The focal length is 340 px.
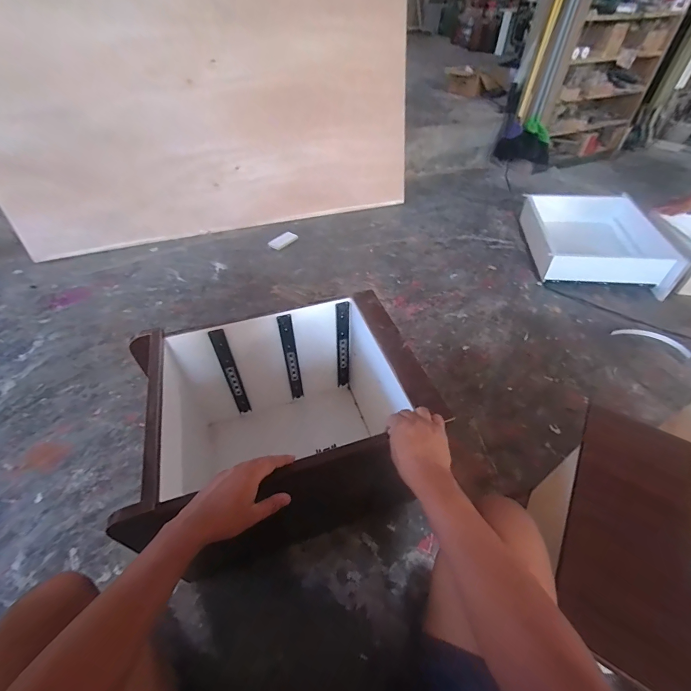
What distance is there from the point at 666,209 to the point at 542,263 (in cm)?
89.3

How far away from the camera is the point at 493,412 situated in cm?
115.4

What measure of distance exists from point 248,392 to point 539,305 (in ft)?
4.191

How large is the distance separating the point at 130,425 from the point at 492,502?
1076 mm

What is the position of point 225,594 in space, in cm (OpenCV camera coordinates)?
(-28.3, 59.0, 81.3)

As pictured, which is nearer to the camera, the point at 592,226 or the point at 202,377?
the point at 202,377

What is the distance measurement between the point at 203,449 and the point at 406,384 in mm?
712

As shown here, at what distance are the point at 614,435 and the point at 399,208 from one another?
2059mm

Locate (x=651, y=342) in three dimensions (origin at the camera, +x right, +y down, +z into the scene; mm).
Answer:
(1227, -11, 1381)

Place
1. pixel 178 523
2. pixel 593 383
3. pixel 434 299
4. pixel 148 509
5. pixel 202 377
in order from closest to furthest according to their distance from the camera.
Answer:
pixel 178 523, pixel 148 509, pixel 202 377, pixel 593 383, pixel 434 299

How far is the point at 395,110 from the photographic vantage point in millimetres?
2141

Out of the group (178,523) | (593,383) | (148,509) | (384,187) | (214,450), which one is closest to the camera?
(178,523)

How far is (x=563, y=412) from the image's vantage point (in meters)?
1.138

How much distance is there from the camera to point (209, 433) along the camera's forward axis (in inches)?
42.16

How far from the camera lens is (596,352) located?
1359mm

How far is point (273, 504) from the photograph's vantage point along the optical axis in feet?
1.638

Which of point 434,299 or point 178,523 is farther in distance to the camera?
point 434,299

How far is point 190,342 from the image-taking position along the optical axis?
87.8 centimetres

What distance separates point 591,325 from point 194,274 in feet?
6.123

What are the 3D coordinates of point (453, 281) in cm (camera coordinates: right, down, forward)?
(52.1, -31.0, 166.2)

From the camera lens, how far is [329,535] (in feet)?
2.896

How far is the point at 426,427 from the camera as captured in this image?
0.537 m

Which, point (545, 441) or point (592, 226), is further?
point (592, 226)
